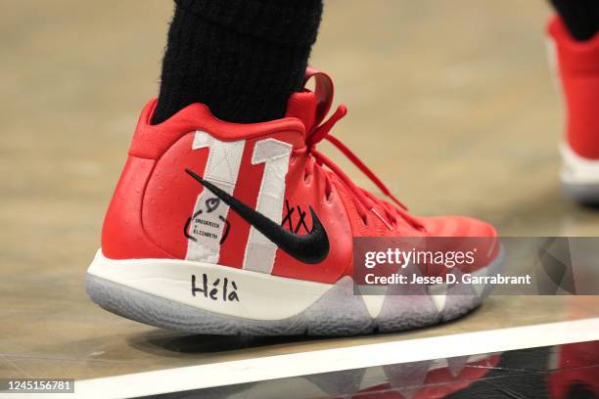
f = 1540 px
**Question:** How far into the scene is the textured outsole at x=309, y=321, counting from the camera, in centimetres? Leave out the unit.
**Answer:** 115.5

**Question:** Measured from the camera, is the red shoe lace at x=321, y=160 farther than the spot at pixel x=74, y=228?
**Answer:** No.

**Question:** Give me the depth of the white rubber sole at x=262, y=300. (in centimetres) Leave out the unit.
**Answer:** 113.5

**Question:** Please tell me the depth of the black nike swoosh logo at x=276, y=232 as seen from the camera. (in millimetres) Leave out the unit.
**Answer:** 1125

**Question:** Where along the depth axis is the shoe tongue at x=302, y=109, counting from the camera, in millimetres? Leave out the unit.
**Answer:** 1144

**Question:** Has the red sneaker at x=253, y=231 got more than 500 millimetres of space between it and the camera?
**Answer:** Yes.

